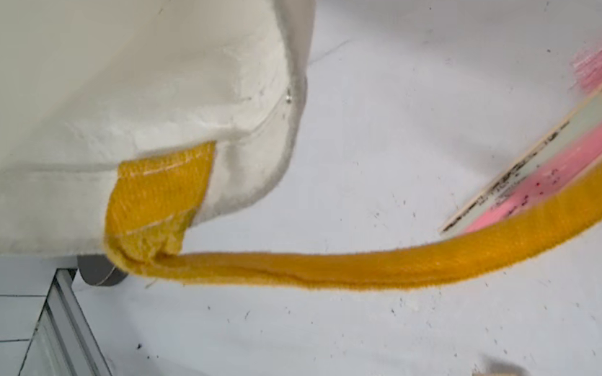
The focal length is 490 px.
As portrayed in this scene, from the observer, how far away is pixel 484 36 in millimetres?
270

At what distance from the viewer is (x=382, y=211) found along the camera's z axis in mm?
307

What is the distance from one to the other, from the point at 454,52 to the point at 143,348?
379 millimetres

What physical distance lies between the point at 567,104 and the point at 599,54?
0.028 meters

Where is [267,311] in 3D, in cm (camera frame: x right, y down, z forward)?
(-2.1, 8.2, 37.2)

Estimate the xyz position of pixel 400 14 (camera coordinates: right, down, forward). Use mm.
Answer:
(70, -114, 323)

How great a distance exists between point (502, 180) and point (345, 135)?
0.124 metres

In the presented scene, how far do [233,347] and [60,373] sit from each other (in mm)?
317

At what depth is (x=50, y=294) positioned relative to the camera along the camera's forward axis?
686mm

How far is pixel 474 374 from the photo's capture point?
244mm

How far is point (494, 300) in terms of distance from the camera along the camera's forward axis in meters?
0.242

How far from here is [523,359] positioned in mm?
227

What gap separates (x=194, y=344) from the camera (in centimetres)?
43.4

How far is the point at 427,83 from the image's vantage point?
0.971ft

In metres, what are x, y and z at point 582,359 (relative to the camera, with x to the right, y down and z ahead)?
(0.126, 0.071, 0.207)

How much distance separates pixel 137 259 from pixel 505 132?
0.196 m

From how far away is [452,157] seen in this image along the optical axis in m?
0.274
